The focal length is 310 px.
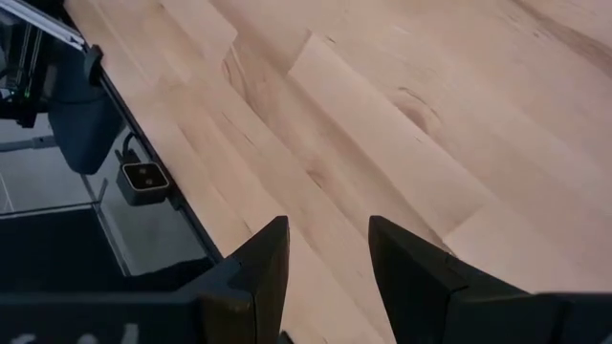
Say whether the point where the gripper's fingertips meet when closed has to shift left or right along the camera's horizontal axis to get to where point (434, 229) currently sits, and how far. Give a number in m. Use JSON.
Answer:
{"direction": "right", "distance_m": 0.083}

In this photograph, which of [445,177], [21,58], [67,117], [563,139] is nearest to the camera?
[563,139]

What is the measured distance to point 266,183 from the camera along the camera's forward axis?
0.994ft

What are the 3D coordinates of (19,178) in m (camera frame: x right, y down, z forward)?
(-1.973, 0.027, 2.130)

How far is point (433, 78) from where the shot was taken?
0.213 m

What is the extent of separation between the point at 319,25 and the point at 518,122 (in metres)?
0.168

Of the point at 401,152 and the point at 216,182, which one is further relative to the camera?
the point at 216,182

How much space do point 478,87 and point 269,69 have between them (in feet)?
0.588

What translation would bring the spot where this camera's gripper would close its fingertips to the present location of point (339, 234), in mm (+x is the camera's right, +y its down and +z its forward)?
(21, 32, 152)

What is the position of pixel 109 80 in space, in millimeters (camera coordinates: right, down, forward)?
(-297, -144, 470)

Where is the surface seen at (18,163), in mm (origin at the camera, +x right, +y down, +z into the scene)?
(-2045, -75, 2201)

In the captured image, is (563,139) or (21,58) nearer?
(563,139)

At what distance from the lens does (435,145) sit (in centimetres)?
21.4

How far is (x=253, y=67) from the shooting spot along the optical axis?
30.4cm

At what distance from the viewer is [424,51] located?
215 millimetres

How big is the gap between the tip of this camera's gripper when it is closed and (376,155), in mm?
142

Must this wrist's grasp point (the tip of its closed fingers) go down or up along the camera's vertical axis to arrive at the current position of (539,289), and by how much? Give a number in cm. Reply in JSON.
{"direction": "down", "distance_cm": 5.1}

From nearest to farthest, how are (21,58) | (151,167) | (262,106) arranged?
1. (262,106)
2. (151,167)
3. (21,58)

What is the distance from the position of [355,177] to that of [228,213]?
15.6cm

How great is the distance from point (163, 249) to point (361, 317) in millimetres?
1850

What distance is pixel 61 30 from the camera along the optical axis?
494mm

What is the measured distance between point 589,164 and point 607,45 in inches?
2.51

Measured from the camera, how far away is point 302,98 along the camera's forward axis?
27.4 cm

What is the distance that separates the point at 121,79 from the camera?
1.466 feet

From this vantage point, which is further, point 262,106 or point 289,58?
point 262,106

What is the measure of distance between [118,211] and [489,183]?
7.872 feet

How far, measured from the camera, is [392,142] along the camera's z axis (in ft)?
0.759
